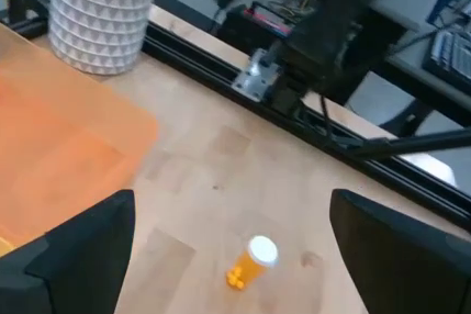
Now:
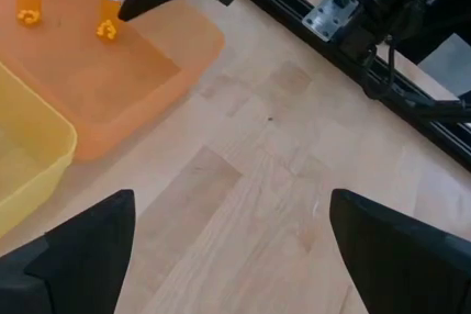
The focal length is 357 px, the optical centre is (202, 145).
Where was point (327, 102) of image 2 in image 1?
[268, 159]
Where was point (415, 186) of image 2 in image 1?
hidden
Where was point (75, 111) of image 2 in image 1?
[18, 219]
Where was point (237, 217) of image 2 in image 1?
[196, 296]
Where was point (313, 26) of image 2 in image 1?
[243, 90]
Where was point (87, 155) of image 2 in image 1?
hidden
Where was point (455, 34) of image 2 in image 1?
[370, 71]
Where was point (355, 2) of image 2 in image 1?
[278, 61]
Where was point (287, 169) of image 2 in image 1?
[238, 235]
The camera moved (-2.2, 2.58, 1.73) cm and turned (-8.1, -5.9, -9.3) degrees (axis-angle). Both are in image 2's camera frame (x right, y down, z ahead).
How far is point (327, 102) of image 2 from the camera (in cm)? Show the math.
Same point in image 1: (268, 159)
Lens distortion: small
With the camera's turn undone = (268, 159) rotated by (8.1, 5.9, 9.3) degrees = (308, 122)
Parallax in y = 122 − 102 = 20 px
Pixels from centre = 122 − 145 = -23 px
Depth = (focal length × move down − pixels from centre × move ahead) ÷ parallax = (357 × 2.58 − (-23) × 1.73) ÷ 20 = (921.06 − (-39.79)) ÷ 20 = 960.85 ÷ 20 = 48.0 cm
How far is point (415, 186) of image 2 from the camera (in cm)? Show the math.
Same point in image 1: hidden, so can't triangulate
Depth ≈ 44.7 cm
